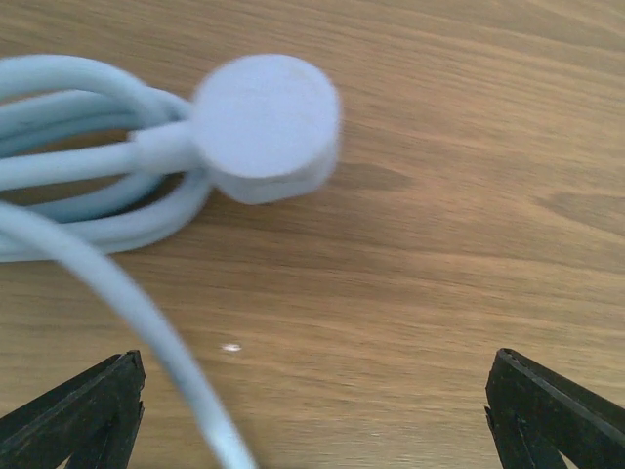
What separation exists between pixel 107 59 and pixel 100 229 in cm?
5.5

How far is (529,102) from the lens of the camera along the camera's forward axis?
14.3cm

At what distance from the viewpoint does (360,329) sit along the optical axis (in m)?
0.125

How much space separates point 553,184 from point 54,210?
16.6 cm

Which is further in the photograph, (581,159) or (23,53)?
(581,159)

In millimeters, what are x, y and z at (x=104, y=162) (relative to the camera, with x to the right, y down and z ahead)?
(-53, -19, 98)

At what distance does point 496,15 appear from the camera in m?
0.143

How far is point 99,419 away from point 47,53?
106 mm

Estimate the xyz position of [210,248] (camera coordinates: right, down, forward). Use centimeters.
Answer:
(-3.1, 0.3, 11.8)

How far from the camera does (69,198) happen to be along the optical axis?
107 millimetres

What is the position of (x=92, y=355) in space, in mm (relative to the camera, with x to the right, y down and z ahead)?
(-63, 34, 110)

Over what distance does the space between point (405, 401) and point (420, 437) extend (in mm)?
13

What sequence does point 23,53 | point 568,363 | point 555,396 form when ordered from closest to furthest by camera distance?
point 555,396, point 23,53, point 568,363

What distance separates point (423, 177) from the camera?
0.133m

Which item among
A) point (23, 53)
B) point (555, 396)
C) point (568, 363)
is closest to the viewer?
point (555, 396)

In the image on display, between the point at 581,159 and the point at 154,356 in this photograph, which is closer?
the point at 154,356

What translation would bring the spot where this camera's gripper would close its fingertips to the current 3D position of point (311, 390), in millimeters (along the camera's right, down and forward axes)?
(-1, 14, 25)

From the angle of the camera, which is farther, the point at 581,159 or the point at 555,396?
the point at 581,159

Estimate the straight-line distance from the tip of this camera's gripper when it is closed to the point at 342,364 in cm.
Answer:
3.0

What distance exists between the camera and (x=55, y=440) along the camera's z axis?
6.5 centimetres

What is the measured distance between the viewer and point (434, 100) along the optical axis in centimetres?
13.6

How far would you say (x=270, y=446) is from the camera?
0.117 metres

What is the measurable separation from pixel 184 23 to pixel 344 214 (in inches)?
3.15

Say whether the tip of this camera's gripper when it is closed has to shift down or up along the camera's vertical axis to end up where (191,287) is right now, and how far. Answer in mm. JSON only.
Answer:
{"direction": "up", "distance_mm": 19}

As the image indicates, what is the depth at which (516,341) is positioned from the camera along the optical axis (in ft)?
0.441

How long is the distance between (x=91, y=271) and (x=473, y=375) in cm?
12.6

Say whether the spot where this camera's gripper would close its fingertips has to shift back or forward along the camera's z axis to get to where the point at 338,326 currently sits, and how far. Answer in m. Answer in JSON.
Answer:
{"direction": "forward", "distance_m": 0.028}
